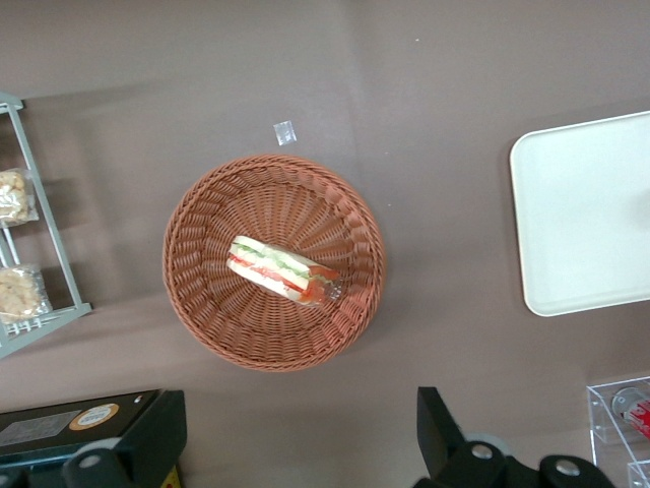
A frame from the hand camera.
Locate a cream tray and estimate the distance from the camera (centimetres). (589, 203), 55 centimetres
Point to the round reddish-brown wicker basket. (203, 300)
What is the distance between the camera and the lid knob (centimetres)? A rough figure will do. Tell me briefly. I don't see any lid knob in this image.
